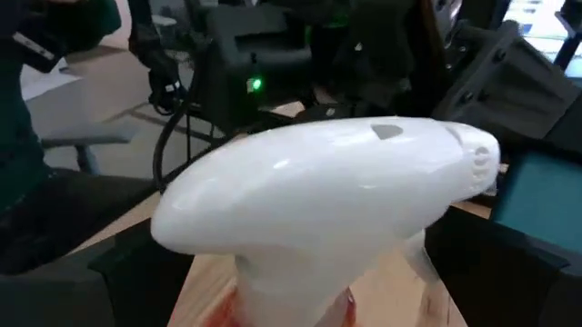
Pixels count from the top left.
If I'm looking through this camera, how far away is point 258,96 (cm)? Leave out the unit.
17.3
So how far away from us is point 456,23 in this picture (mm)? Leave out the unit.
133
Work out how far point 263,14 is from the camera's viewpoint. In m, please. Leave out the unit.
0.171
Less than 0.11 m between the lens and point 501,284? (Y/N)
Y
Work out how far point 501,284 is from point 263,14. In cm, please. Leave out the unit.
16.7
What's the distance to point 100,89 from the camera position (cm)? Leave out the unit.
259.2
